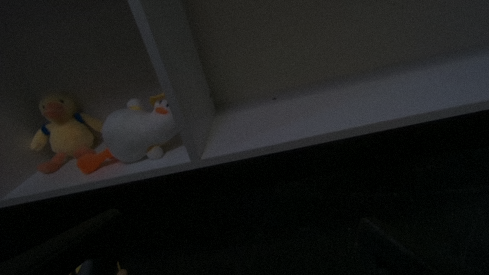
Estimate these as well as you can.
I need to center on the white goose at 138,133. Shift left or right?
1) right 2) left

2

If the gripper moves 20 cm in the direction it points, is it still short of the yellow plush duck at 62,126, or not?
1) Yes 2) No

1

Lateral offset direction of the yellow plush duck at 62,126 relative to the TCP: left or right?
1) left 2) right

1

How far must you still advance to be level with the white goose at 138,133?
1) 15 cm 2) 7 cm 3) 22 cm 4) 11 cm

3

